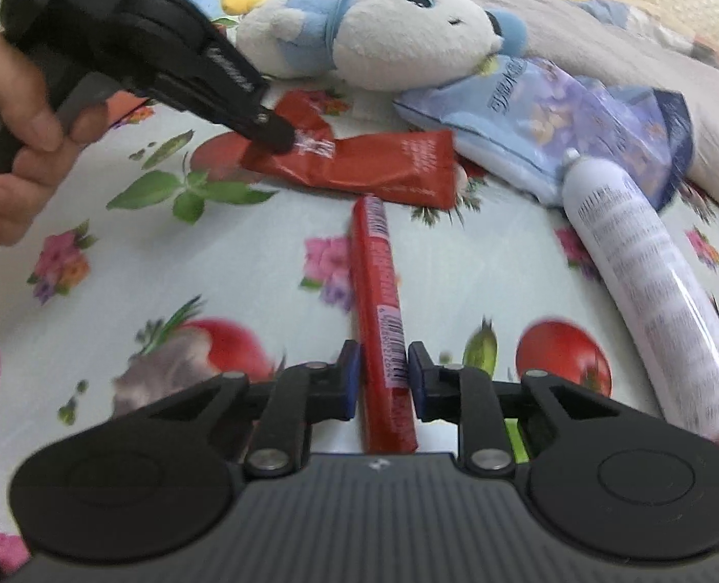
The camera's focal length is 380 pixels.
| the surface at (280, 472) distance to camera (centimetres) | 5.7 |
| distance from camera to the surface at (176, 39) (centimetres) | 9.6 |
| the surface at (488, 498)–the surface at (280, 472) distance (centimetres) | 3.3 |
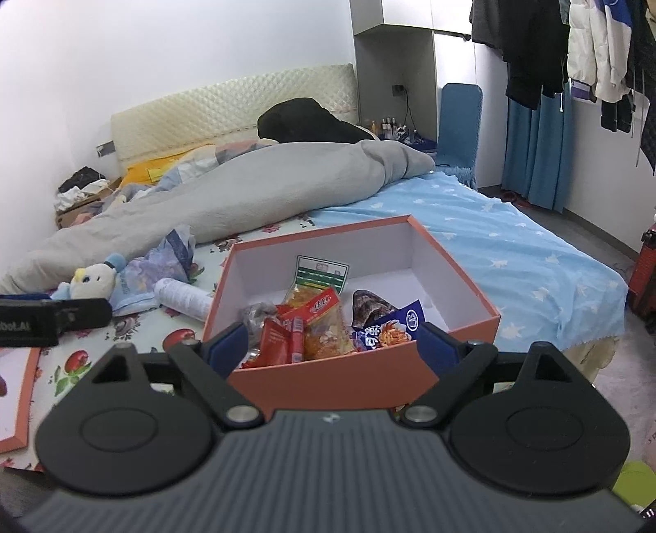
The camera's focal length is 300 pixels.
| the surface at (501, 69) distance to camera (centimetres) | 177.1 |
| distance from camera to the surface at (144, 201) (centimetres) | 93.9 |
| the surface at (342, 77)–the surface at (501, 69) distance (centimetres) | 124.5 |
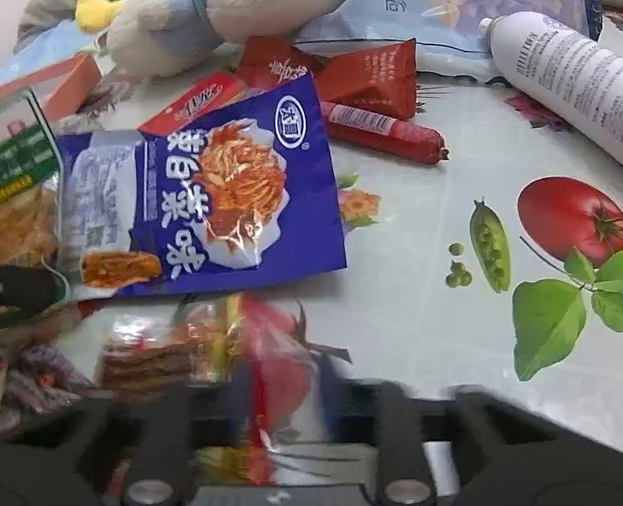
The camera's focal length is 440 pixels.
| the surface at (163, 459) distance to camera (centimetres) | 6.2 |
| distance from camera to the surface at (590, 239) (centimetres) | 19.2 |
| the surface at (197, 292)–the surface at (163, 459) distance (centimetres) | 14.5 |
